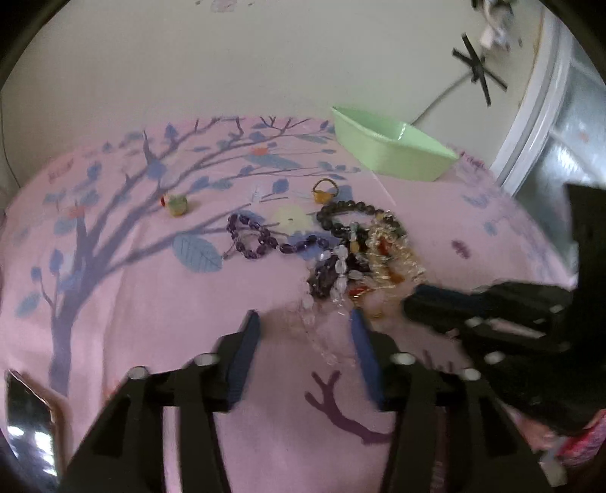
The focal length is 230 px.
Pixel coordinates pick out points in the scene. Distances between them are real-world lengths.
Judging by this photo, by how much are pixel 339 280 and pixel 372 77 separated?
0.379 metres

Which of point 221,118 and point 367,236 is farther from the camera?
point 221,118

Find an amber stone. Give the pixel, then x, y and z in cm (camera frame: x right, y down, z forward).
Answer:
(325, 190), at (2.1, -6.7, 22.4)

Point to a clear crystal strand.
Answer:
(329, 358)

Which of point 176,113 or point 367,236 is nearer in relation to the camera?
point 367,236

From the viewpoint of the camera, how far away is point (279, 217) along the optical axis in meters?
0.185

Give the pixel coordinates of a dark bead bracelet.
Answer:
(343, 216)

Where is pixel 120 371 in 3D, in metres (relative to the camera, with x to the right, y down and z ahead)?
(-0.103, 0.063, 0.089)

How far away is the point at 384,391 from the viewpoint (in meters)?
0.065

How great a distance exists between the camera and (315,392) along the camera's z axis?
0.107m

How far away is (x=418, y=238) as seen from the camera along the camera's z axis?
0.201m

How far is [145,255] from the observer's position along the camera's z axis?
14.1cm

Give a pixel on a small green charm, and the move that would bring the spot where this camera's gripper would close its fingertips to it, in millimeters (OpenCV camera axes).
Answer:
(175, 204), offset (-104, -79, 36)

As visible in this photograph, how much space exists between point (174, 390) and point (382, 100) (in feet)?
1.570

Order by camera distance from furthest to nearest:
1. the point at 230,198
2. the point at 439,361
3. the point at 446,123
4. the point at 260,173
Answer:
the point at 446,123, the point at 260,173, the point at 230,198, the point at 439,361

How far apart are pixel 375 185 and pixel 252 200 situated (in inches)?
5.65

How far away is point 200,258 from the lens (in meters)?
0.148

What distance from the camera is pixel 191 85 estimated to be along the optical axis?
25.9 centimetres

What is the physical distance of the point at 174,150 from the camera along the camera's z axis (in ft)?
0.816

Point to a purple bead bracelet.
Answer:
(261, 237)

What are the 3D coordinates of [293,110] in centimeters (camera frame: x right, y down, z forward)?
(-1.7, -25.3, 34.1)

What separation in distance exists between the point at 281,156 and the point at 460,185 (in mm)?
312
